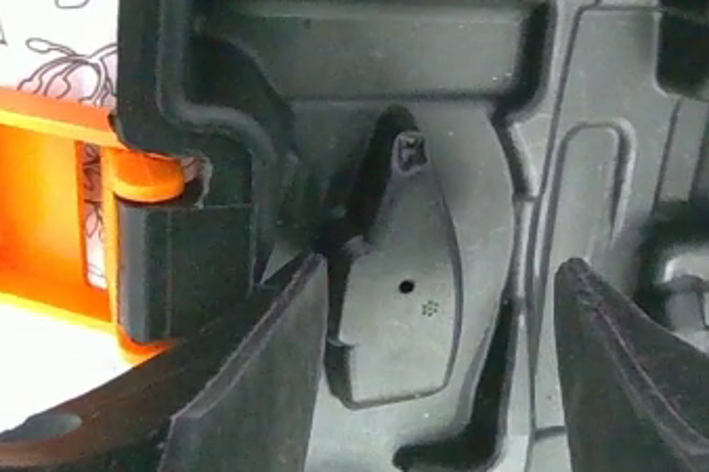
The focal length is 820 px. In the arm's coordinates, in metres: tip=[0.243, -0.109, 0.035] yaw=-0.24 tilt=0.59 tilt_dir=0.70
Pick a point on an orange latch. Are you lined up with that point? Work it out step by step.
Orange latch: at (3, 152)
Going straight down, the gripper lands at: (426, 254)
Offset right in the picture: about -0.070 m
Offset up in the picture: about 0.024 m
Picture right, in the arm's axes = (cos(yaw), sin(yaw)) = (cos(-0.24), sin(-0.24)) = (0.971, -0.238)
Picture up, in the arm's axes = (-sin(yaw), cos(yaw)) = (0.238, 0.971)
Move = offset right * picture right + offset up * picture up = -0.070 * (0.971, -0.238) + 0.024 * (0.238, 0.971) = (-0.062, 0.040) m
New position = tip + move = (0.243, -0.109) + (-0.062, 0.040) = (0.181, -0.069) m
Distance to move = sqrt((-0.062)^2 + 0.040^2) = 0.074 m
Lined up (within 0.02 m)? 0.074 >= 0.02, so no
